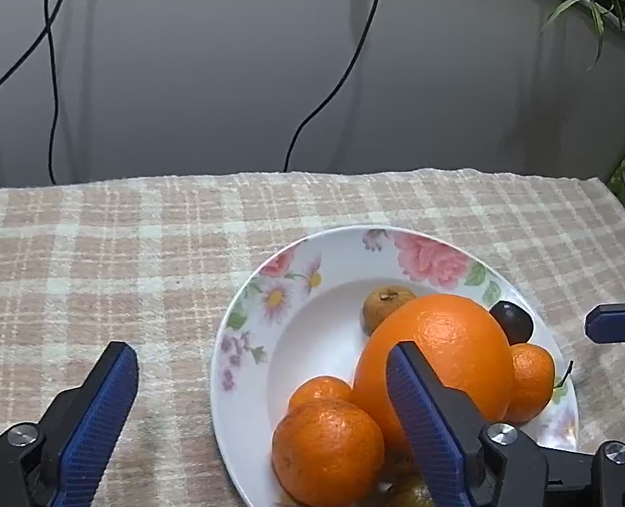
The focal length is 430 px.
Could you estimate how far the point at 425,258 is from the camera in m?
0.230

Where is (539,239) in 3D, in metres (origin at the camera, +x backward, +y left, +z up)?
(-0.325, -0.192, 0.010)

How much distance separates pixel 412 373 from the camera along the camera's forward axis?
0.105 meters

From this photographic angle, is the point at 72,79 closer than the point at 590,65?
Yes

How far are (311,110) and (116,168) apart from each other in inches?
8.57

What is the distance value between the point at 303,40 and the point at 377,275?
0.267m

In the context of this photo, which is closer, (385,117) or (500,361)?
(500,361)

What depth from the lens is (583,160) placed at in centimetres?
68.0

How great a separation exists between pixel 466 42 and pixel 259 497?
479 millimetres

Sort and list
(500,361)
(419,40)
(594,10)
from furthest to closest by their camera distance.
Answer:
(419,40) > (594,10) > (500,361)

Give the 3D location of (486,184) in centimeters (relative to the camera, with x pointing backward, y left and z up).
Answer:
(-35.5, -15.4, 5.8)

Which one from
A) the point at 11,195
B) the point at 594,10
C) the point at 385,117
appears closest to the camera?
the point at 11,195

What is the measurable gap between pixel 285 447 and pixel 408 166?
0.478 m

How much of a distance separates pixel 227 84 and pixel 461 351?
34.1 centimetres

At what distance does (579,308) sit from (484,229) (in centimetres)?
9.9

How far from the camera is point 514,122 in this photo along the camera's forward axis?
549 millimetres

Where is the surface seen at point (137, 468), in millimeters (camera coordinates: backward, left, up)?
(-148, 68, -88)

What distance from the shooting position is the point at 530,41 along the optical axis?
44.7cm

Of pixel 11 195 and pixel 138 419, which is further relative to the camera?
pixel 11 195

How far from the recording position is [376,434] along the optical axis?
0.132m

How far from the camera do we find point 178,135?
413 millimetres

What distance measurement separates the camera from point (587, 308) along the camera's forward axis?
0.932 ft

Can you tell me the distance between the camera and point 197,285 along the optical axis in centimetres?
21.5
